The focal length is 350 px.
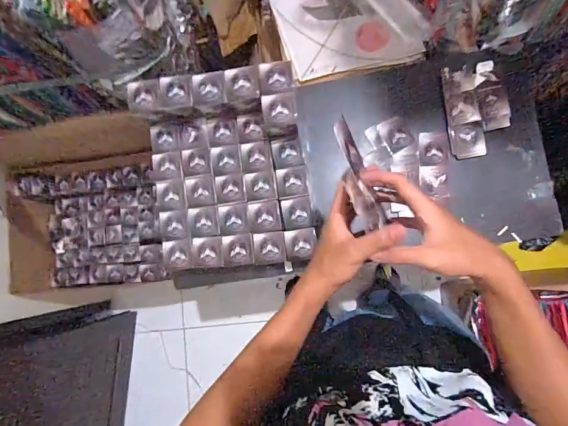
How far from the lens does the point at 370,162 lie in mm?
724

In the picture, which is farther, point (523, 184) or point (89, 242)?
point (89, 242)

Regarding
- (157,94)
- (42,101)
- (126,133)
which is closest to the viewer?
(157,94)

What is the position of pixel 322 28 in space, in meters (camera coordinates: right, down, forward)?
(0.101, -0.471, 0.895)

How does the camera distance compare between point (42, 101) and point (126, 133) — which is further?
point (126, 133)

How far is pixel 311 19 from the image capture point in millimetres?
900

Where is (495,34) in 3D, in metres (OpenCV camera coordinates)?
(0.432, -0.364, 0.698)

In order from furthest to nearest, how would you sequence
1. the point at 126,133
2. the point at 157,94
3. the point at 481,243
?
the point at 126,133
the point at 157,94
the point at 481,243

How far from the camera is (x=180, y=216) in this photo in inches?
27.92

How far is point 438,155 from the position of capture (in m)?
0.703

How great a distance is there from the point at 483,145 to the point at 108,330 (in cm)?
144.9

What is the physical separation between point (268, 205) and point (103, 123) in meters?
0.737

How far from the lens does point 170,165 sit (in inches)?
28.13

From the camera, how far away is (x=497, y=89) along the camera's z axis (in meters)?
0.687

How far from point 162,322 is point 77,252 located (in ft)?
1.612

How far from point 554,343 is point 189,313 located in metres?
1.380

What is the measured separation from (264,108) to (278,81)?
54mm

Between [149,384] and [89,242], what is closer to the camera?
[89,242]

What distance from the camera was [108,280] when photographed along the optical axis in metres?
1.196

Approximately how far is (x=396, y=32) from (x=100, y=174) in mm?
964

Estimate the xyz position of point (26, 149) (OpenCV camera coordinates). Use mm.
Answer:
(-771, -191, 1091)

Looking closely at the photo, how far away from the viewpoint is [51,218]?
120.2 centimetres

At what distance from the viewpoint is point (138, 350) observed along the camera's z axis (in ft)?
4.934
